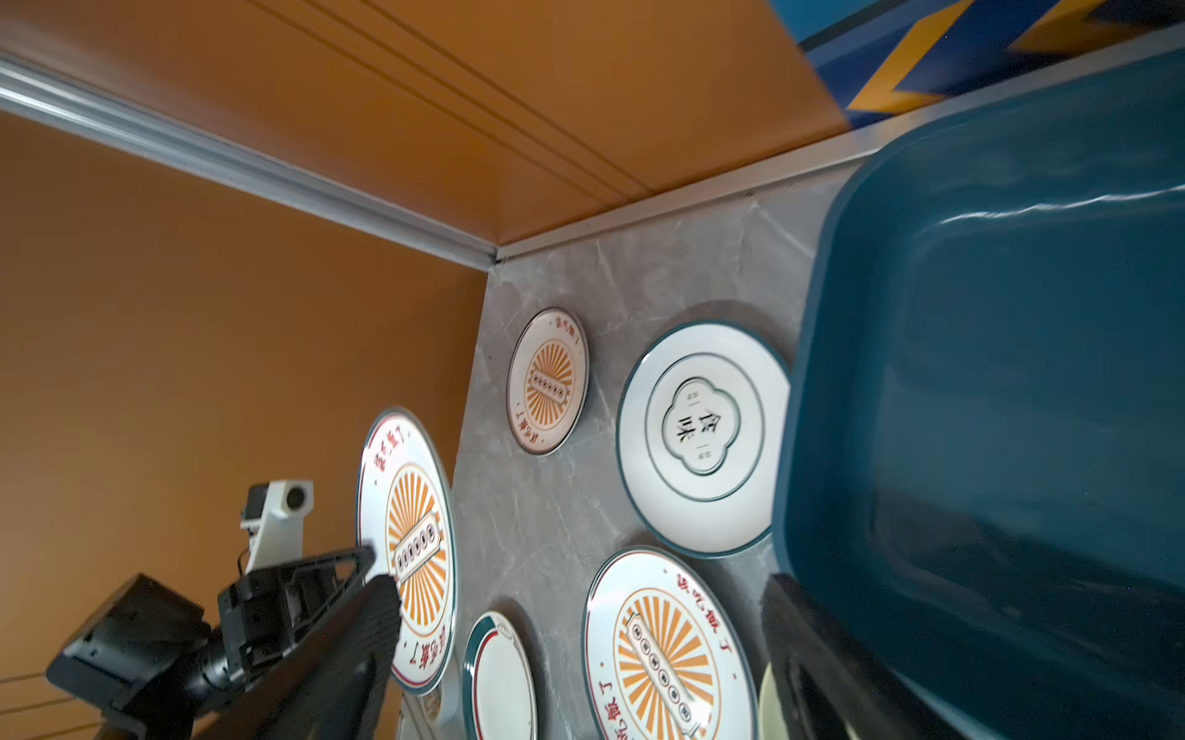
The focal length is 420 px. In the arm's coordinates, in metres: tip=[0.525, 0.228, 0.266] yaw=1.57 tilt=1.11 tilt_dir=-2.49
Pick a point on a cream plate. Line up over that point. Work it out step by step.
Cream plate: at (668, 682)
Spot straight below the gripper: (894, 541)
Gap right in the picture ≈ -0.185 m
Gap up in the picture ≈ -0.110 m
Picture right, in the arm's axes = (cos(yaw), sin(yaw)) = (cos(1.57), sin(1.57)) = (0.001, 1.000)
Picture up, in the arm's axes = (-sin(yaw), cos(yaw)) = (-1.000, 0.001)
Move = gap right × picture right + gap up × picture up = -0.185 × (0.001, 1.000) + (-0.110) × (-1.000, 0.001) = (0.110, -0.185) m
New position = tip + move = (0.525, 0.228) + (0.110, -0.185) = (0.635, 0.043) m
Length of the move = √(0.110² + (-0.185)²) = 0.215 m
Lined up before moving (within 0.02 m)? 0.215 ≥ 0.02, so no
